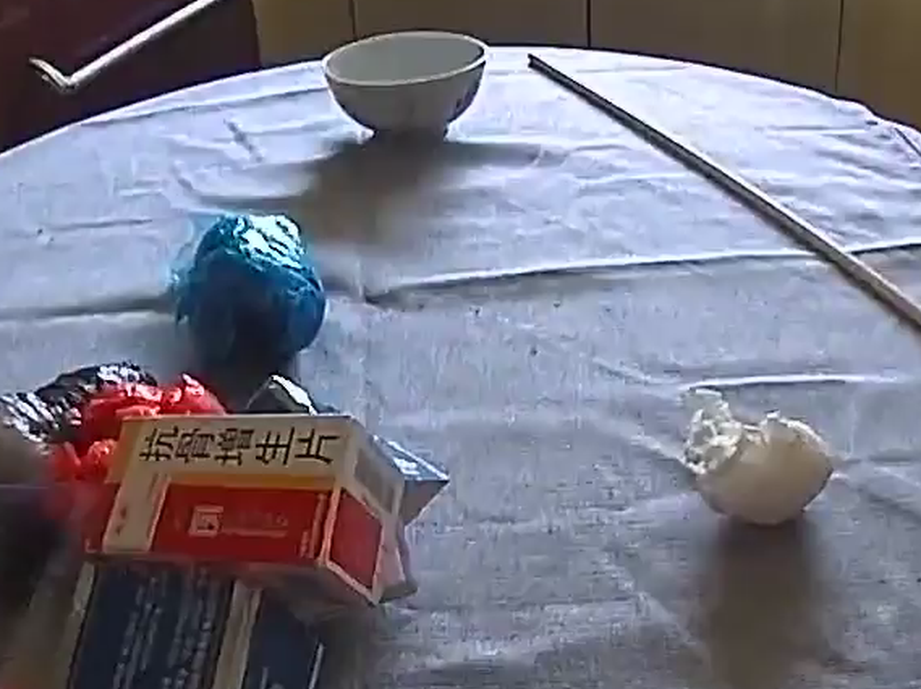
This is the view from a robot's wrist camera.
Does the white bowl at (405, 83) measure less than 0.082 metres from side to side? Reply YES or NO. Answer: NO
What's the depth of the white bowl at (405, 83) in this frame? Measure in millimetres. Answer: 632
